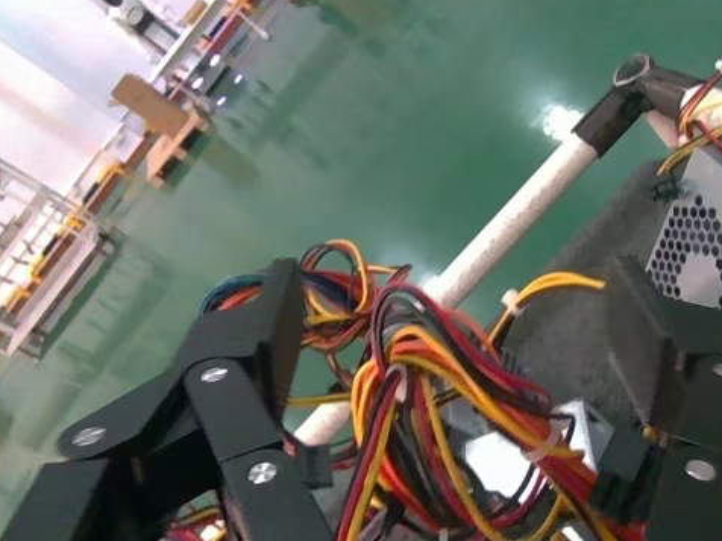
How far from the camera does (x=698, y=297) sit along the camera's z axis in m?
0.328

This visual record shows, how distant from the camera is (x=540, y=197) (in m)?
0.524

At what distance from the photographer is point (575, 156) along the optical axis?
51.3 centimetres

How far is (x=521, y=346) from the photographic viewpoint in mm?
544

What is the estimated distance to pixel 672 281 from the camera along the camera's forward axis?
0.351 meters
